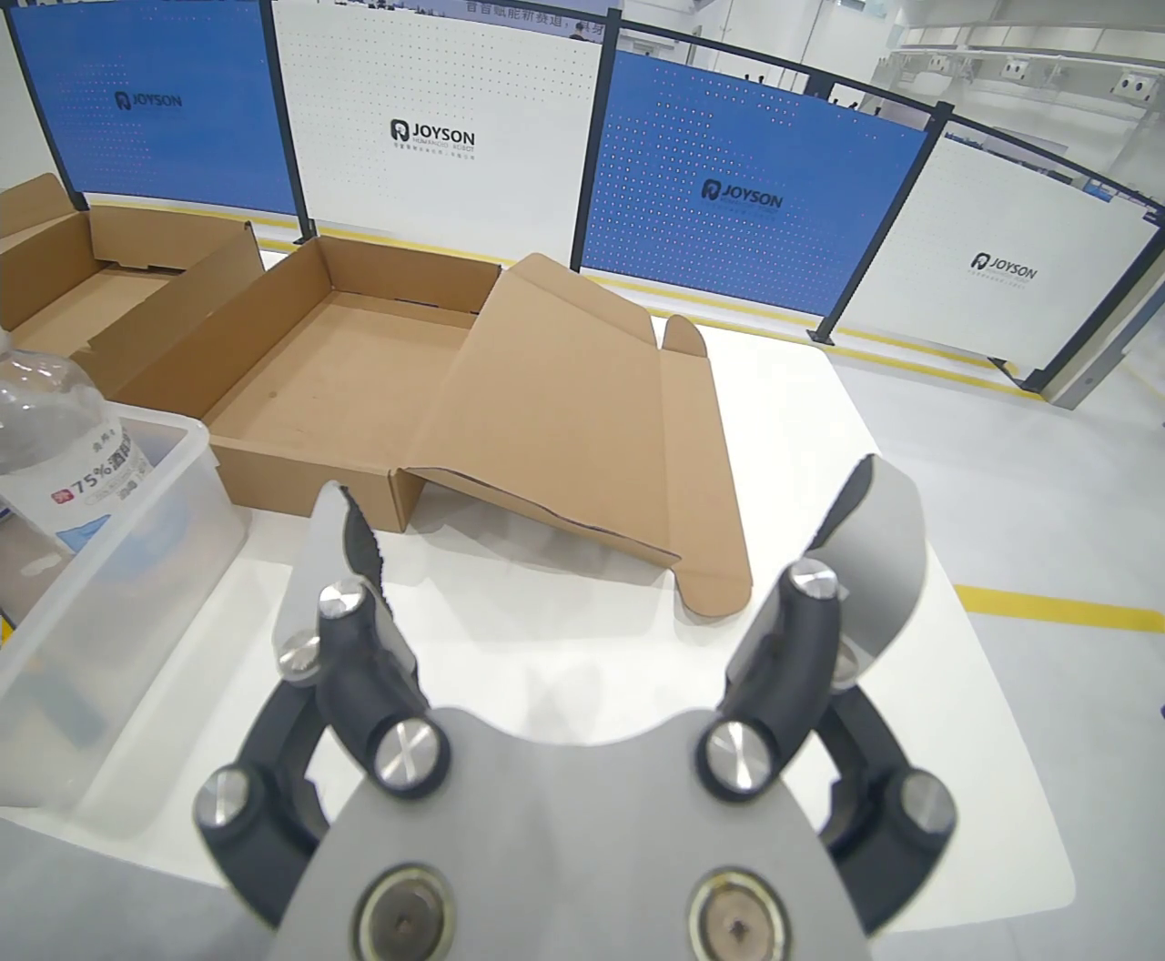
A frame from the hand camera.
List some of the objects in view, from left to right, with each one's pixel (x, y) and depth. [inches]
white partition panel: [409, 126], 77.4 in
open brown cardboard box: [532, 389], 14.3 in
blue partition panel: [716, 183], 80.0 in
white partition panel: [987, 254], 81.4 in

